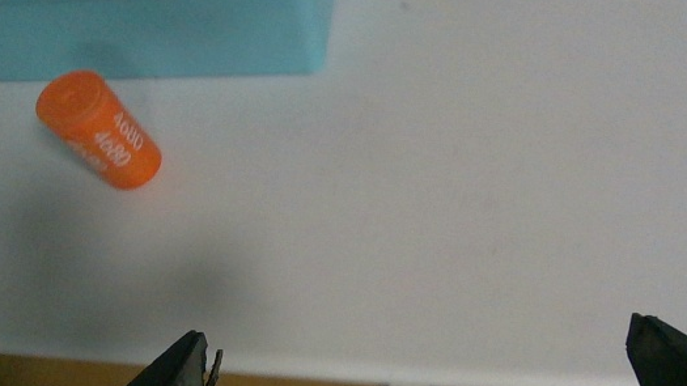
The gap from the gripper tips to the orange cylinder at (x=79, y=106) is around 12 inches.
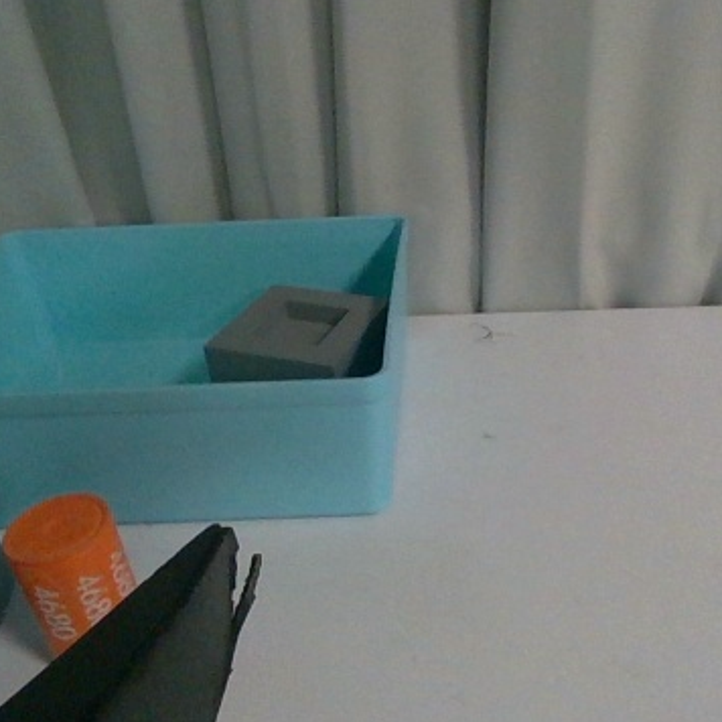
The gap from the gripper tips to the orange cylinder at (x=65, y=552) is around 13 inches.
